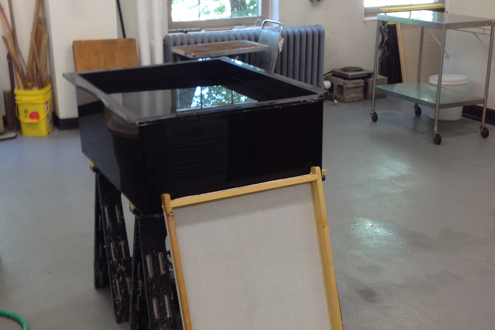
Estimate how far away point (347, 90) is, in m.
6.570
